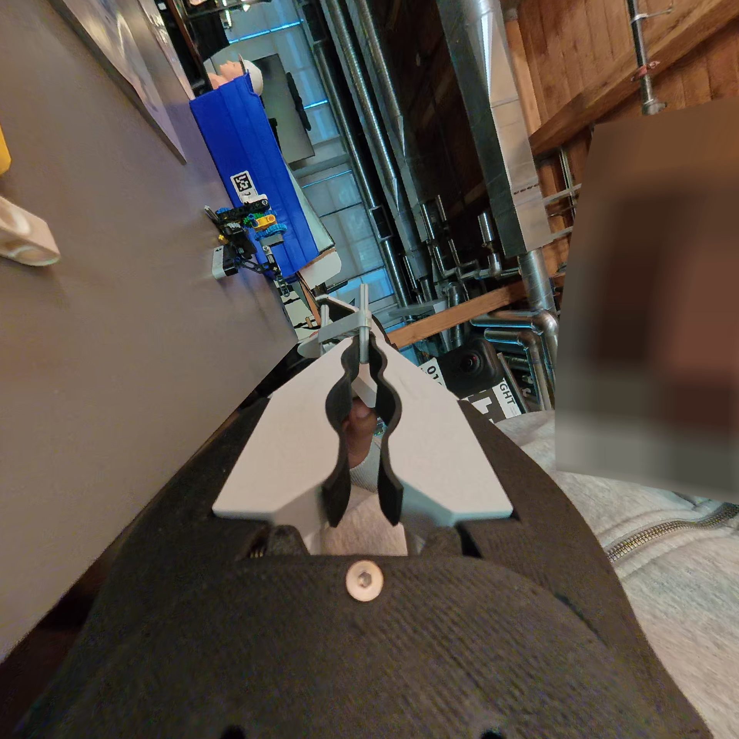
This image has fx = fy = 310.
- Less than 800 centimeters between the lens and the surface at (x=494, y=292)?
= Yes.
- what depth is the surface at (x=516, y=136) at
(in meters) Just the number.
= 2.460
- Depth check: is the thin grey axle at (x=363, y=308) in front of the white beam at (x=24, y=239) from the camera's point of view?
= No.
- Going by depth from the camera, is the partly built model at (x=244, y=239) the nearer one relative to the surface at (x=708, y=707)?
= No.
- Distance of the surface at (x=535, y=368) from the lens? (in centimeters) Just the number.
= 285.4
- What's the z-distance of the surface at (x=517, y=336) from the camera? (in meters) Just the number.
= 2.939
